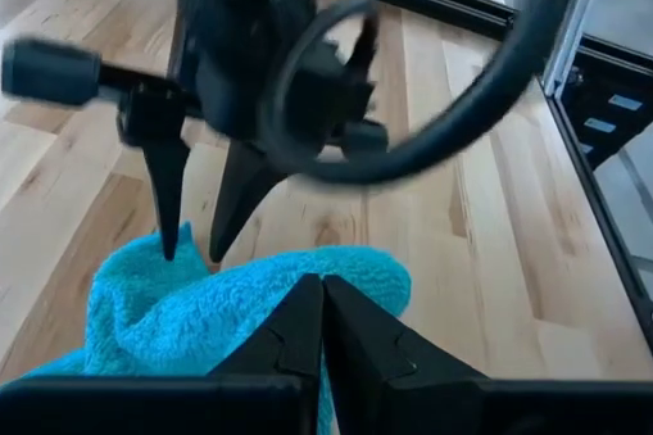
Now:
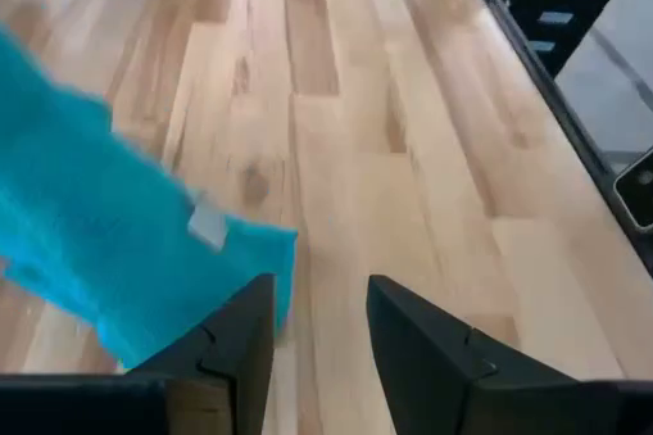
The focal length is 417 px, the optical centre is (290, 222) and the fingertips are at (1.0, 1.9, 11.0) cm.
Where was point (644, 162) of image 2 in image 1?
out of view
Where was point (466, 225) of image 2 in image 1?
[516, 321]
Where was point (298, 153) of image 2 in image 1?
[368, 214]
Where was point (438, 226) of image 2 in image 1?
[488, 317]
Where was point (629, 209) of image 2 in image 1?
out of view
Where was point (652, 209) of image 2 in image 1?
out of view
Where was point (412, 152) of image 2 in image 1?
[472, 238]
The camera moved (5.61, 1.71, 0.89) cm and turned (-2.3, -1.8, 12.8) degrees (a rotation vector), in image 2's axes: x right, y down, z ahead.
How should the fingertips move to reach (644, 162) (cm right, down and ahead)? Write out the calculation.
Same point in image 1: out of view, so can't triangulate
Depth ~ 25.9 cm
Right of the camera ~ 22.3 cm
Down from the camera ~ -3.8 cm
From the fingertips = (right, down, depth) - fingertips = (22.3, -3.8, 25.9) - (1.0, 1.9, 11.0) = (21.3, -5.7, 14.9) cm
Would the fingertips close on that exact spot? no
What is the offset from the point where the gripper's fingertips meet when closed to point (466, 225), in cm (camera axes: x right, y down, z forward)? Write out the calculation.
Same point in image 1: (516, 321)
Lens distortion: small
Corrected for the turn = (516, 321) rotated by (2.3, 1.8, -12.8) degrees = (546, 251)
Parallax in x = 546 - 466 = 80 px
Pixels from centre = 546 - 290 = 256 px
Depth = (focal length * move right - pixels from centre * move ahead) / parallax = (417 * 5.61 - 256 * 0.89) / 80 = (2339.37 - 227.84) / 80 = 2111.53 / 80 = 26.4 cm
Right of the camera = (x - centre x) * depth / focal length = (466 - 290) * 26.4 / 417 = 11.1 cm
Down from the camera = (y - centre y) * depth / focal length = (225 - 222) * 26.4 / 417 = 0.2 cm
From the fingertips = (right, down, depth) - fingertips = (11.1, 0.2, 26.4) - (1.0, 1.9, 11.0) = (10.1, -1.7, 15.4) cm
Would the fingertips close on that exact spot? no
